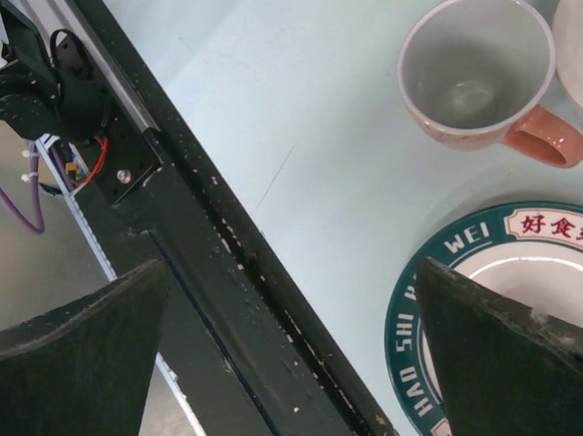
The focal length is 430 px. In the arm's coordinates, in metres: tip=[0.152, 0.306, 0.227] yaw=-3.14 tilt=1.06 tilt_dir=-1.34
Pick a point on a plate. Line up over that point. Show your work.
Plate: pixel (556, 255)
Where the gripper would land: (390, 269)
Error right in the picture ≈ 0.116 m
Error up in the picture ≈ 0.010 m
Picture right, in the arm's axes = (cos(yaw), sin(yaw)) = (cos(-3.14), sin(-3.14)) = (-1.000, -0.002)
Picture up, in the arm's axes = (-sin(yaw), cos(yaw)) = (0.002, -1.000)
Move = error right × picture right + error up × picture up = 0.116 × (-1.000, -0.002) + 0.010 × (0.002, -1.000) = (-0.116, -0.010) m
Target = tip + move = (0.152, 0.306) + (-0.116, -0.010) = (0.036, 0.296) m
Distance to move = √((-0.116)² + (-0.010)²) = 0.116 m
Lined up to begin with (within 0.02 m)? 0.116 ≥ 0.02, so no
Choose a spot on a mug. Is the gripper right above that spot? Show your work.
Mug: pixel (476, 59)
Where the gripper would land: (390, 269)
Error right in the picture ≈ 0.069 m
Error up in the picture ≈ 0.140 m
Picture right, in the arm's axes = (cos(yaw), sin(yaw)) = (cos(-3.14), sin(-3.14)) = (-1.000, -0.002)
Picture up, in the arm's axes = (-sin(yaw), cos(yaw)) = (0.002, -1.000)
Move = error right × picture right + error up × picture up = 0.069 × (-1.000, -0.002) + 0.140 × (0.002, -1.000) = (-0.069, -0.140) m
Target = tip + move = (0.152, 0.306) + (-0.069, -0.140) = (0.083, 0.166) m
Distance to move = √((-0.069)² + (-0.140)²) = 0.156 m
Lined up (within 0.02 m)? 0.156 ≥ 0.02, so no
